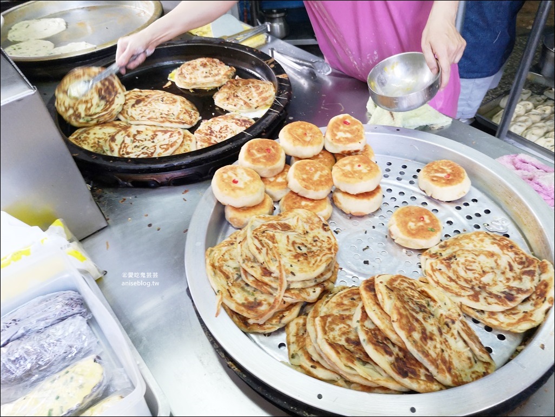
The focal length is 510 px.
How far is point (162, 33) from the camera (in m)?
1.028
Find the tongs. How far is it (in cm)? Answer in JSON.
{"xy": [302, 62], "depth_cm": 136.9}
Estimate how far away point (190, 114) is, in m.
1.234
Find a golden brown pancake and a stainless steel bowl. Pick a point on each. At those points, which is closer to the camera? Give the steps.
Golden brown pancake: pixel (482, 271), depth ≈ 85.1 cm
Stainless steel bowl: pixel (403, 82), depth ≈ 102.5 cm
Depths: 85.1 < 102.5
Answer: golden brown pancake
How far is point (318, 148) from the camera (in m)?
1.048
